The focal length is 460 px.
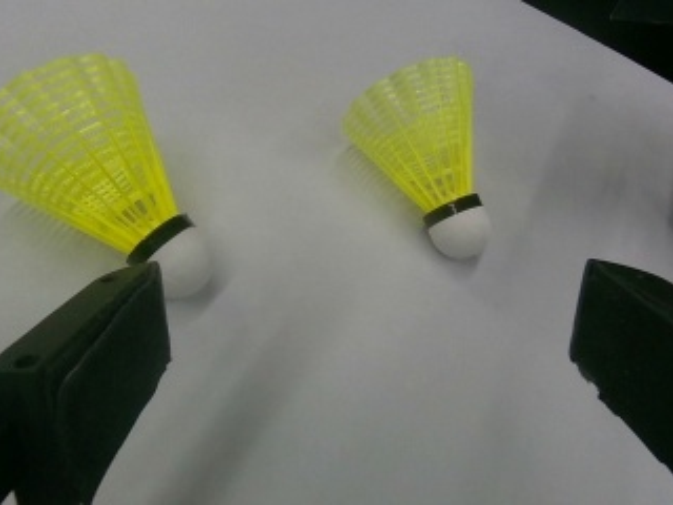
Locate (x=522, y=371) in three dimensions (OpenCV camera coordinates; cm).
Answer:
(7.8, 5.0, 19.2)

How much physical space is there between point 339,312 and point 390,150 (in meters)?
0.075

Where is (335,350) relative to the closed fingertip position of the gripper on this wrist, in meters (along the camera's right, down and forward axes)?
(-0.007, 0.030, 0.062)

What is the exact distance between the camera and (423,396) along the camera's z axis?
0.574ft

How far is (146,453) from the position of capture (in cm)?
14.1

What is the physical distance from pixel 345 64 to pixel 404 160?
10.9 centimetres

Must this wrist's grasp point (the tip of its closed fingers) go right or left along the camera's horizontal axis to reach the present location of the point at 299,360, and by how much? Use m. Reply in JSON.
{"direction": "left", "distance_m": 0.020}

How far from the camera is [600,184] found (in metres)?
0.276

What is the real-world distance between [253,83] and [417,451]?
0.649 ft

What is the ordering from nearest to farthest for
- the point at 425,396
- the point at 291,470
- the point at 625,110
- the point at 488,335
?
the point at 291,470
the point at 425,396
the point at 488,335
the point at 625,110

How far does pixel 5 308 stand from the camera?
15.3 cm

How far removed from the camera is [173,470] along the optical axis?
0.141 m

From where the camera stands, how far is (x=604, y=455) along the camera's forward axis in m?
0.182

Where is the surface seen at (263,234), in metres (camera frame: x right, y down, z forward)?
(-0.031, -0.008, 0.196)

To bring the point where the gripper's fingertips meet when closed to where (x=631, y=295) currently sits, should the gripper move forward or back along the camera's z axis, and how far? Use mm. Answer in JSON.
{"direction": "back", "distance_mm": 34}

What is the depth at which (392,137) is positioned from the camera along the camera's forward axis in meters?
0.198

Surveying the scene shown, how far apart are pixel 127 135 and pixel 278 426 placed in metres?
0.111

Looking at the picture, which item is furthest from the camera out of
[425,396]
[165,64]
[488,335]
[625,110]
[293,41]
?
[625,110]

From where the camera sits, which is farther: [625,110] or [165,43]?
[625,110]

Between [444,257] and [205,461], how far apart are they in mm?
133

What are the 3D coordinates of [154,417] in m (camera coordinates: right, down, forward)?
(-0.060, 0.054, 0.147)

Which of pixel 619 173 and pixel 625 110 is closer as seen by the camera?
pixel 619 173

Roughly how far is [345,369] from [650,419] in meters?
0.110

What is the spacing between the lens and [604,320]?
0.282 feet

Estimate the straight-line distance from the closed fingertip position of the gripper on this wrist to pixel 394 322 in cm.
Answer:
8.0

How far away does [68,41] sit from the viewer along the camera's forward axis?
0.748 feet
